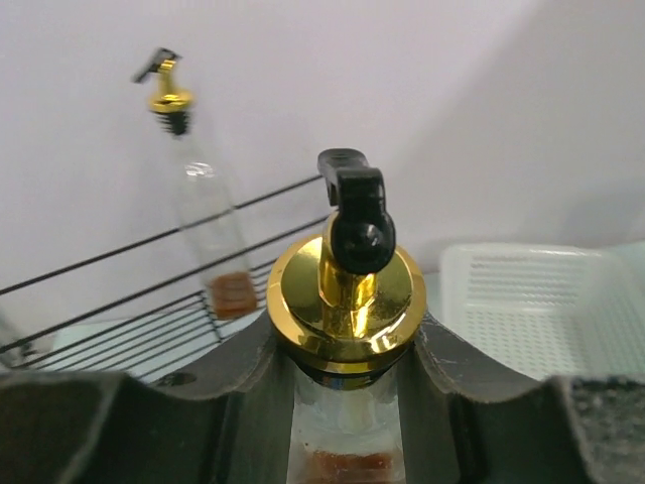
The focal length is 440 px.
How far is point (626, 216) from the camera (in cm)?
76.7
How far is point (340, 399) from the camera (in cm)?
12.3
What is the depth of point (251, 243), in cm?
63.7
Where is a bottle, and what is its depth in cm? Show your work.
Location: (347, 289)
Edges: (270, 316), (422, 316)
Span in pixels = 422 − 270 = 152 px
Real span ≈ 3.6 cm
Depth = focal length × real span ÷ span in pixels = 440 × 3.6 ÷ 152 = 10.4 cm
